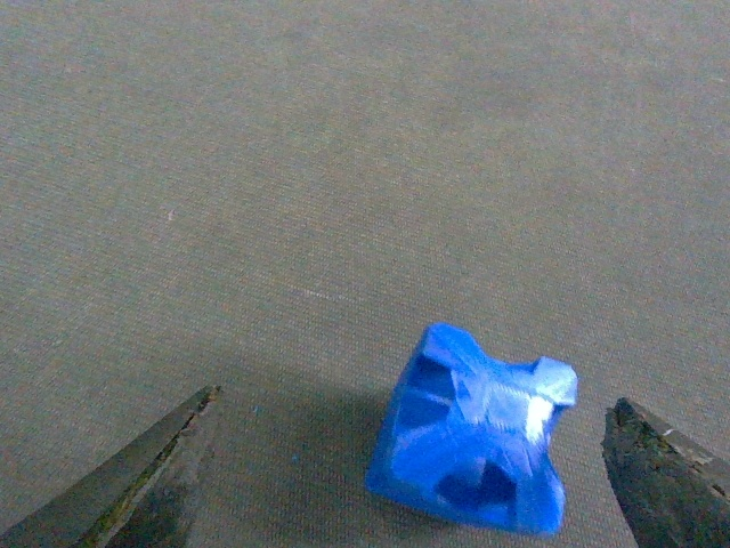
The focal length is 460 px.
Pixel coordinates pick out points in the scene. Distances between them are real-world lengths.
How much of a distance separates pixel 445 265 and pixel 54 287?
18.6 centimetres

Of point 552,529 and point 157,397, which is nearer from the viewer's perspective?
point 552,529

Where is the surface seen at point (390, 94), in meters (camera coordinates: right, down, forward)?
(0.012, -0.121, 0.292)

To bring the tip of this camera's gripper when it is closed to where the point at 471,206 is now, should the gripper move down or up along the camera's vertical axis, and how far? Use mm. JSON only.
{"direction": "up", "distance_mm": 66}

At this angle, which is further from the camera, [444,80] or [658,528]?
[444,80]

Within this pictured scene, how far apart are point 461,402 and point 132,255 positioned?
183mm

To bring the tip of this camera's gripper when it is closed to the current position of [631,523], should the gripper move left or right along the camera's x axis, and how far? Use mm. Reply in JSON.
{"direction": "right", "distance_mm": 42}

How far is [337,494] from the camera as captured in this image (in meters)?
0.181

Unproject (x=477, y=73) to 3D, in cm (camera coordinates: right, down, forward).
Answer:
(7.1, -14.2, 30.9)

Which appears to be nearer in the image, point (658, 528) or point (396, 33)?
point (658, 528)

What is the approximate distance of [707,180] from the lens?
0.276 metres

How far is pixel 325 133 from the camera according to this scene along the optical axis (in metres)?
0.272

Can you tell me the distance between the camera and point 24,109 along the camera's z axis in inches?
10.38

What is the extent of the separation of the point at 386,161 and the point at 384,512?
180 millimetres

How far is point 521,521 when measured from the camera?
0.101 m

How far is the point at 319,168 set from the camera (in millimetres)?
258

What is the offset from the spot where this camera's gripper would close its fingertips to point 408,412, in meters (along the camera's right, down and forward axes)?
(0.000, 0.009, 0.015)

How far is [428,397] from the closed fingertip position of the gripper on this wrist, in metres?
0.017

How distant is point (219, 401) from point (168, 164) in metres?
0.197

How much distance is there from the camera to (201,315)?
0.695 feet

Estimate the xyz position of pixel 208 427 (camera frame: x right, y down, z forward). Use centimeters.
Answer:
(-3.2, 2.8, 9.1)

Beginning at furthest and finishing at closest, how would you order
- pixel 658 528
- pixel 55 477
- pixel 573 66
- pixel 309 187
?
pixel 573 66
pixel 309 187
pixel 55 477
pixel 658 528

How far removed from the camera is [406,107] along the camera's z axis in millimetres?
287

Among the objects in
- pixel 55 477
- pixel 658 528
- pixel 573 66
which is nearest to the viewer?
pixel 658 528

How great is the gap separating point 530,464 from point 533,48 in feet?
1.042

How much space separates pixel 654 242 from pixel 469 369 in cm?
18.9

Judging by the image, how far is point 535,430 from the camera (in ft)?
0.360
